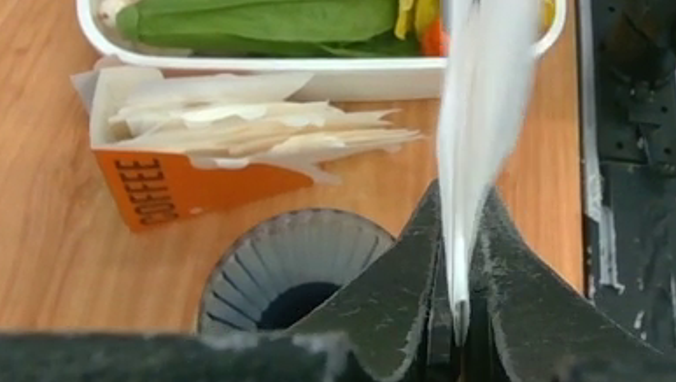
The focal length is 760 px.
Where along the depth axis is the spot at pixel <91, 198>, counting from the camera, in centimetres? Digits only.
57.1
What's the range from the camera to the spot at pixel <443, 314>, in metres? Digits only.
0.090
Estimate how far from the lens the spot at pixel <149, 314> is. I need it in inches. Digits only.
21.1
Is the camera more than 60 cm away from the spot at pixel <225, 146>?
nope
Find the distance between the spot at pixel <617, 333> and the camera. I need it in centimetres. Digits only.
7.7
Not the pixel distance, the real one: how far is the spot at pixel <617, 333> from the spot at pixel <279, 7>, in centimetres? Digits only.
49.9
